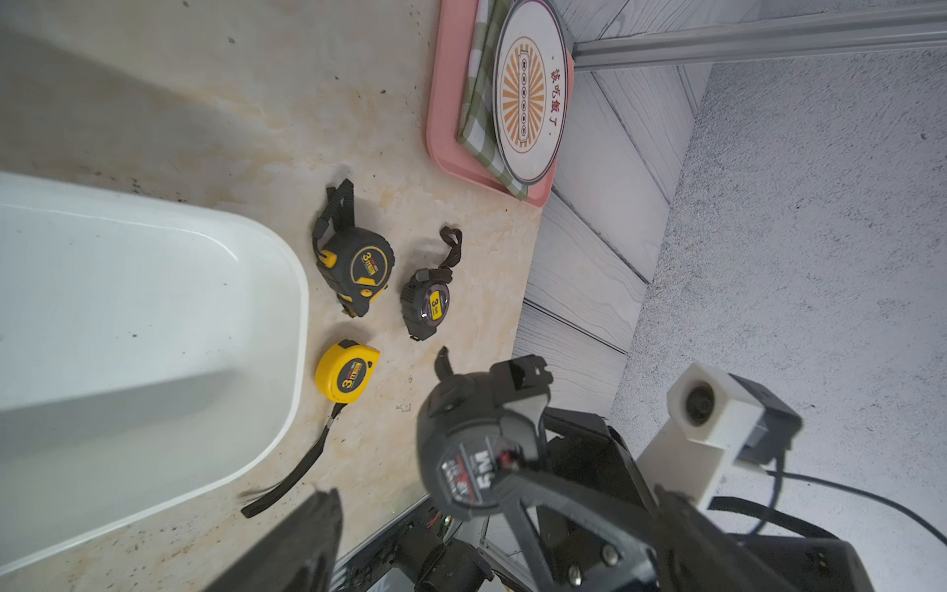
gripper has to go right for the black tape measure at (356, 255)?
no
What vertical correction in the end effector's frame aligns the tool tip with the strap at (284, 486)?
20.3 cm down
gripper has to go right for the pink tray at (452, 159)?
no
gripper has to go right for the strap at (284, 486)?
no
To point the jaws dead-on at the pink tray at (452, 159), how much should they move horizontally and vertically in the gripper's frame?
3.7 cm left and 6.5 cm up
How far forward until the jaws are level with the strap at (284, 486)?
around 15.9 cm
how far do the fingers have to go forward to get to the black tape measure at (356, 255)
around 21.9 cm
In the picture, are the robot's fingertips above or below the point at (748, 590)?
above
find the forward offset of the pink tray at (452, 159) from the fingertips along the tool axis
around 35.1 cm
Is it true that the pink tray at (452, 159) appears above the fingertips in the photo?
yes
